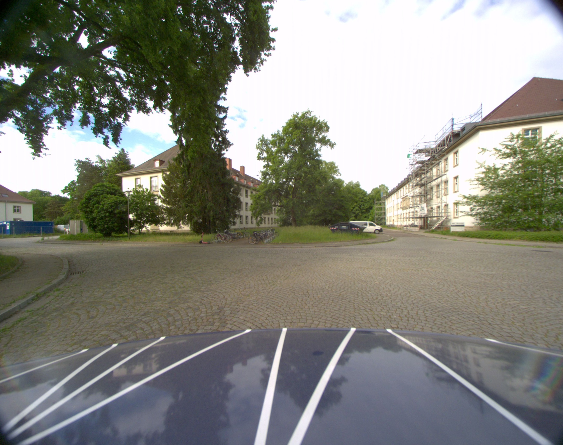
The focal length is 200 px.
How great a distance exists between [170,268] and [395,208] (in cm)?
7241

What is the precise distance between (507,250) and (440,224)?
2475 centimetres

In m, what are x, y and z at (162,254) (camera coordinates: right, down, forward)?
(-7.27, 1.94, 12.48)

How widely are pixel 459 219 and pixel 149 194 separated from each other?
41296 millimetres

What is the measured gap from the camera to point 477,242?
16148 mm

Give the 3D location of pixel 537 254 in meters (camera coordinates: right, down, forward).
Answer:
(12.22, 1.55, 9.45)

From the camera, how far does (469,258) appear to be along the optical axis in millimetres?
8628

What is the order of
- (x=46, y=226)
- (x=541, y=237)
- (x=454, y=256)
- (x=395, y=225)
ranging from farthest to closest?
(x=395, y=225)
(x=46, y=226)
(x=541, y=237)
(x=454, y=256)

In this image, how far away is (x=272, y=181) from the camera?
40012mm

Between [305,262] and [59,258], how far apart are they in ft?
44.4

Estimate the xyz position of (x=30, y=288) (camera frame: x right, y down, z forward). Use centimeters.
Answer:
(-724, 190, 593)

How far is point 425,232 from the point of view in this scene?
28.9 meters

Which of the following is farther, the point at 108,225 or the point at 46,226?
the point at 46,226

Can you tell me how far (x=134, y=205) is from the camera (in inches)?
959

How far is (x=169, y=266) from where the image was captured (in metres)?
8.64

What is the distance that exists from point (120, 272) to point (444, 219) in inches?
1535

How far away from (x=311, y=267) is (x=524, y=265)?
7.68 m

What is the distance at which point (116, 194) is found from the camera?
25.1 m

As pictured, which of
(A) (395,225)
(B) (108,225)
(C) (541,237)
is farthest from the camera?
(A) (395,225)

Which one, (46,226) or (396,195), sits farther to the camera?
(396,195)

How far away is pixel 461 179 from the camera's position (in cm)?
2594

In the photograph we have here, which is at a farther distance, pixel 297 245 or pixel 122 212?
pixel 122 212

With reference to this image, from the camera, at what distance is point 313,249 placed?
13.2m
